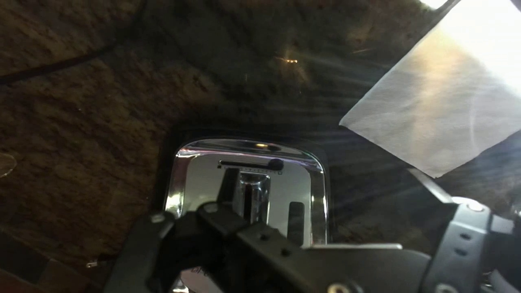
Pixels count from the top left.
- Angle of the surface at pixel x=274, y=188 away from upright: 14 deg
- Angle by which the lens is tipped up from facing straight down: 44 deg
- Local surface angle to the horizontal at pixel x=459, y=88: 0 deg
